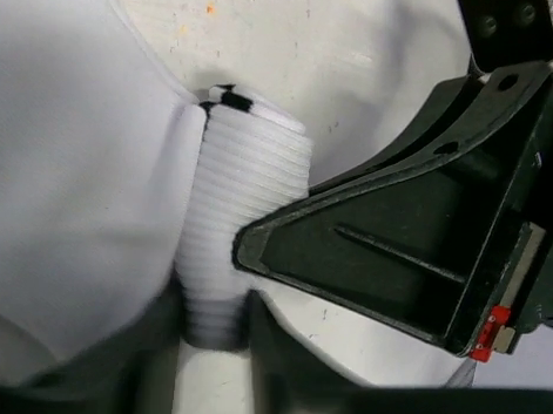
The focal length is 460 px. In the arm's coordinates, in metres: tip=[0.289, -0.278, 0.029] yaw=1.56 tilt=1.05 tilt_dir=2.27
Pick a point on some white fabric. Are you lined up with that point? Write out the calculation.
White fabric: pixel (31, 140)
Where the gripper would land if it went straight down: (211, 296)
Gap right in the picture ≈ -0.047 m
Gap up in the picture ≈ 0.052 m
Picture right, in the arm's axes = (cos(yaw), sin(yaw)) = (cos(1.56), sin(1.56)) = (0.011, 1.000)
Picture up, in the arm's axes = (-sin(yaw), cos(yaw)) = (-1.000, 0.011)
Move = gap right × picture right + gap up × picture up = -0.047 × (0.011, 1.000) + 0.052 × (-1.000, 0.011) = (-0.053, -0.046) m
Target = tip + move = (0.289, -0.278) + (-0.053, -0.046) = (0.236, -0.324) m
Length of the move = √((-0.053)² + (-0.046)²) = 0.070 m
Lined up (within 0.02 m)? 0.070 ≥ 0.02, so no
